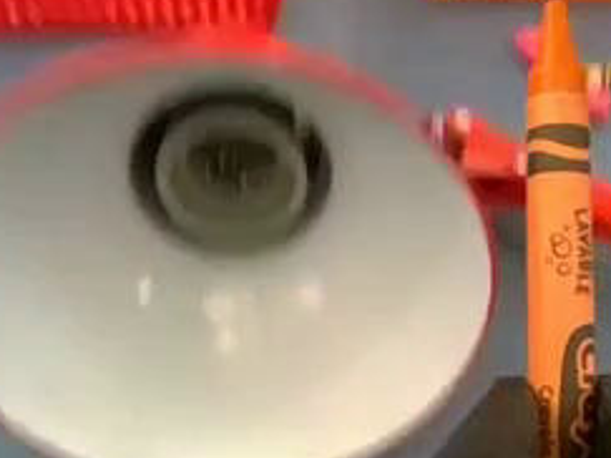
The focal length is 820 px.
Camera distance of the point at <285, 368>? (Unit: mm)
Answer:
about 236 mm
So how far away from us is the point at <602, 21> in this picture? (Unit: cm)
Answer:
about 35.6 cm
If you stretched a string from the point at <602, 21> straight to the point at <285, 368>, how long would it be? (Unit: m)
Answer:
about 0.226 m
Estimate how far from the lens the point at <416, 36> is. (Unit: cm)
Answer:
about 35.2 cm
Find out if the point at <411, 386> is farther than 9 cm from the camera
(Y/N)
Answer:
Y
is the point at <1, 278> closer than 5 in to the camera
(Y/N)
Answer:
N
